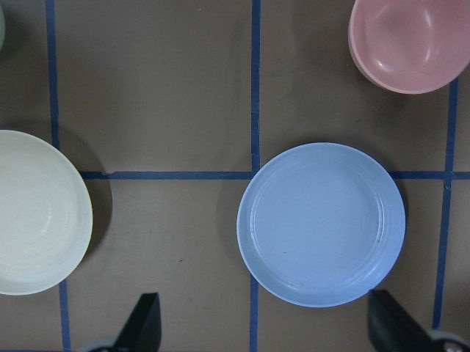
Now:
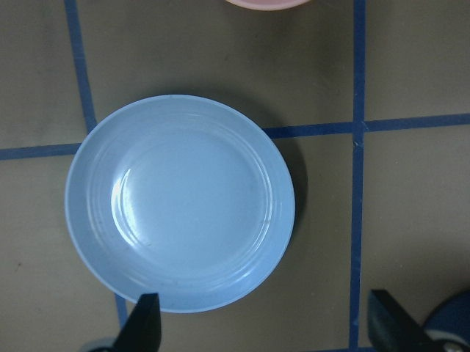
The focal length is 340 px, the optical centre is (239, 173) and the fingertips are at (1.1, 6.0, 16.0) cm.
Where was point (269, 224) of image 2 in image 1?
[380, 243]
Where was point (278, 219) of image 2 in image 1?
[389, 239]
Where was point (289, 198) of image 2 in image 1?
[401, 224]
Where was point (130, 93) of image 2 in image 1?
[287, 139]
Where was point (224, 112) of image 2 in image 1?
[360, 157]
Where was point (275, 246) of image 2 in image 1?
[384, 261]
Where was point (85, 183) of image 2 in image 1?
[250, 202]
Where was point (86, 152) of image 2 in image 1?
[257, 178]
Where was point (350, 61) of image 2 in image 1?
[445, 129]
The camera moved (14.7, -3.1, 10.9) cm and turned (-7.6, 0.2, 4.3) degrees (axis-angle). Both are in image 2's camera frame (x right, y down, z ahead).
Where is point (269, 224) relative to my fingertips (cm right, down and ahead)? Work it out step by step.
Same point in image 1: (380, 243)
Lens distortion: small
Without the rotation = (380, 243) rotated by (7.6, -0.2, -4.3) degrees = (379, 186)
Parallax in x = 379 - 269 = 110 px
Pixels from centre = 379 - 239 = 140 px
Depth = (focal length · move right - pixels from centre · move ahead) / parallax = (340 · 14.7 - 140 · 10.9) / 110 = (4998 - 1526) / 110 = 3472 / 110 = 31.6 cm
Right of the camera = (x - centre x) · depth / focal length = (269 - 239) · 31.6 / 340 = 2.8 cm
Down from the camera = (y - centre y) · depth / focal length = (224 - 173) · 31.6 / 340 = 4.7 cm
Offset = (right, down, depth) - fingertips = (2.8, 4.7, 31.6) - (1.1, 6.0, 16.0) = (1.7, -1.3, 15.6) cm
Is that point where the fingertips would close? no
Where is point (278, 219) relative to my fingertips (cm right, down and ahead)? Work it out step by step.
Same point in image 1: (389, 239)
Lens distortion: small
Without the rotation = (389, 239) rotated by (7.6, -0.2, -4.3) degrees = (388, 182)
Parallax in x = 388 - 278 = 110 px
Pixels from centre = 388 - 239 = 149 px
Depth = (focal length · move right - pixels from centre · move ahead) / parallax = (340 · 14.7 - 149 · 10.9) / 110 = (4998 - 1624.1) / 110 = 3373.9 / 110 = 30.7 cm
Right of the camera = (x - centre x) · depth / focal length = (278 - 239) · 30.7 / 340 = 3.5 cm
Down from the camera = (y - centre y) · depth / focal length = (219 - 173) · 30.7 / 340 = 4.2 cm
Offset = (right, down, depth) - fingertips = (3.5, 4.2, 30.7) - (1.1, 6.0, 16.0) = (2.4, -1.8, 14.7) cm
Is that point where the fingertips would close? no
